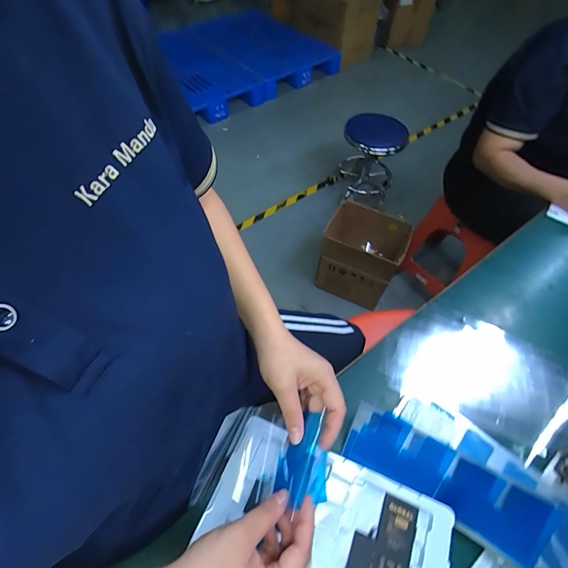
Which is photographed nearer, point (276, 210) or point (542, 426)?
point (542, 426)

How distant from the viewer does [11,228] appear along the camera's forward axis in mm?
148

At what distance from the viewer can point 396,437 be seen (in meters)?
0.480

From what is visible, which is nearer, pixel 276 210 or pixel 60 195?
pixel 60 195

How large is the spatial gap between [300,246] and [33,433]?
146.3 centimetres

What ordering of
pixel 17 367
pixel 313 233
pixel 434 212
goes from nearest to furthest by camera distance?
1. pixel 17 367
2. pixel 434 212
3. pixel 313 233

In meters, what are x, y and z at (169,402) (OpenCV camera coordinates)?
(-0.080, 0.082, 0.223)

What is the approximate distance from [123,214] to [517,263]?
0.828m

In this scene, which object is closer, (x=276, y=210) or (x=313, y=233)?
(x=313, y=233)

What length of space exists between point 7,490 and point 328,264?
1218 mm

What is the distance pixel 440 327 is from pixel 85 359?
2.004 feet

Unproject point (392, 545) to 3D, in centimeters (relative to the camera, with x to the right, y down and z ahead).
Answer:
(12.8, 30.6, 37.6)

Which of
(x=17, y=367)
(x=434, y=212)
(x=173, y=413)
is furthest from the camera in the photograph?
(x=434, y=212)

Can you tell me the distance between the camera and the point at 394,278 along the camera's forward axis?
59.04 inches

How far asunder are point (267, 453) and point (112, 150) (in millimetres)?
405

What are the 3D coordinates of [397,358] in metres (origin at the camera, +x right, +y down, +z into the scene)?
(0.203, 0.133, 0.573)

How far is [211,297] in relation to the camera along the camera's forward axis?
0.256 metres

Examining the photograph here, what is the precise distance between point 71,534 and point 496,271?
0.792m

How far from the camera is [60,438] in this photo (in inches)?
6.50

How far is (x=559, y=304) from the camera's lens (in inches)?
27.40

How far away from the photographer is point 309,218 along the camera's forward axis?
61.21 inches

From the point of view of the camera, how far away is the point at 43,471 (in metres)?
0.159

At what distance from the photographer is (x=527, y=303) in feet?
2.295
